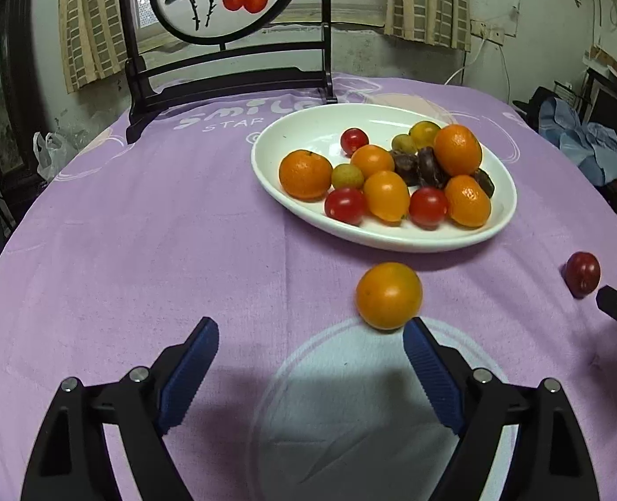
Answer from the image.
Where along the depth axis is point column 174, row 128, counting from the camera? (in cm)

36.2 centimeters

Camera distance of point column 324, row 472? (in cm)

10.0 centimeters

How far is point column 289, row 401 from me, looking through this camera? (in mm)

127 millimeters

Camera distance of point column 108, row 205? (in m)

0.237 meters

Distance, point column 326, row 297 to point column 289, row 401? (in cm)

6.9 centimeters

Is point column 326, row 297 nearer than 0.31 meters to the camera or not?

yep

